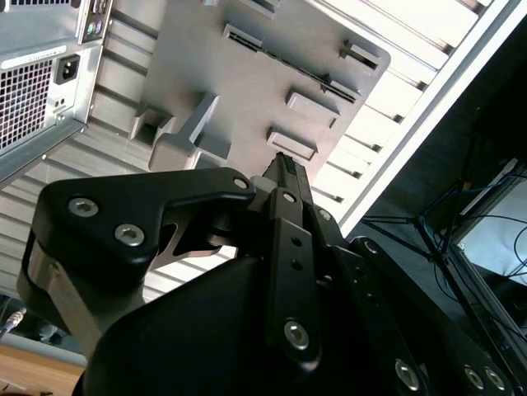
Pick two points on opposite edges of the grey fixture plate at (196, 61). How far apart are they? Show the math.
True span ≈ 21.7 cm
Opposite edges: (164, 21), (344, 132)
Span in pixels = √((344 - 164)² + (132 - 21)²) = 211 px
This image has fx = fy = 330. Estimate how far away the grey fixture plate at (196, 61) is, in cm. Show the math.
Distance = focal length × true span / span in pixels = 330 × 21.7 / 211 = 33.9 cm
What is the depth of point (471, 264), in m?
1.257
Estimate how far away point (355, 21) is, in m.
0.309
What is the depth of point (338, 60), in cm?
32.5
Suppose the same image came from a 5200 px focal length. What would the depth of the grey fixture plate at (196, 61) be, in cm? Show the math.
Distance = focal length × true span / span in pixels = 5200 × 21.7 / 211 = 534.8 cm
